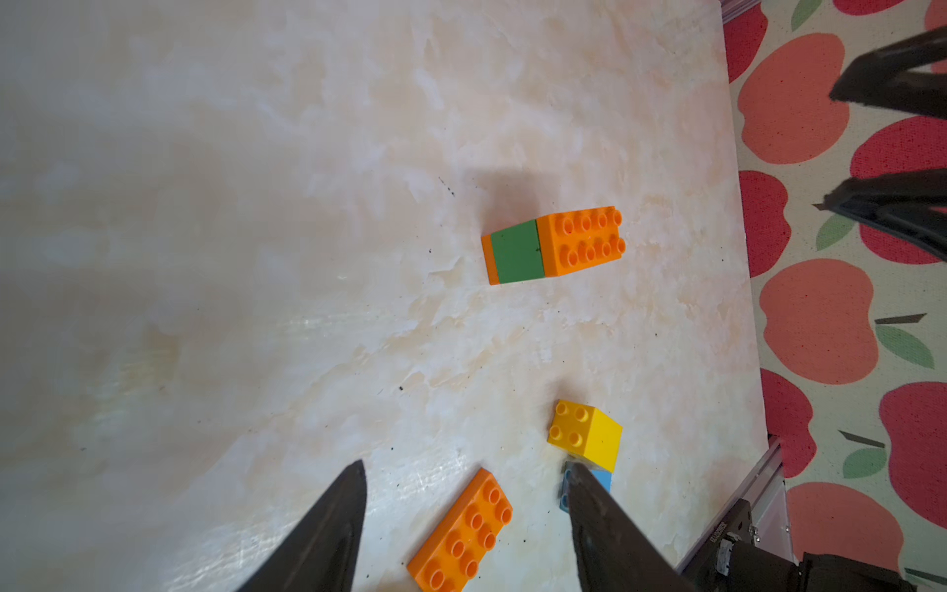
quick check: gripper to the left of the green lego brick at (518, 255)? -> yes
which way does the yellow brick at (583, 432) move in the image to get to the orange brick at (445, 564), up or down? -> down
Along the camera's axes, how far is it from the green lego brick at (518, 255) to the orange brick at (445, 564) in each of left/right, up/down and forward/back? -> left: 4.2 centimeters, down: 15.8 centimeters and back: 1.9 centimeters
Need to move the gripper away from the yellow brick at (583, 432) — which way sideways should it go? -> left
